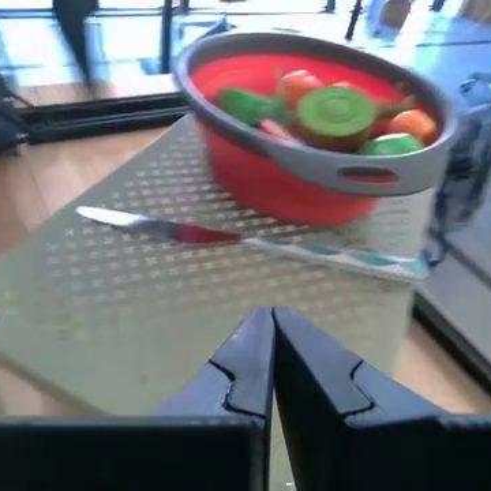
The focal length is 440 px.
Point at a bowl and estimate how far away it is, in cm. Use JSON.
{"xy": [233, 62], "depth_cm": 35.6}
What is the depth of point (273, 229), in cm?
30.3
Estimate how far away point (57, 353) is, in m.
0.216
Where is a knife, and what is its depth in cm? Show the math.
Pixel: (385, 266)
Edges: (85, 218), (427, 273)
Apparent size = sqrt((427 - 85)^2 + (273 - 218)^2) = 346 px
Real size: about 22.8 cm
Depth = focal length * real size / apparent size = 440 * 22.8 / 346 = 29.0 cm
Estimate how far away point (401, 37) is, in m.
3.957
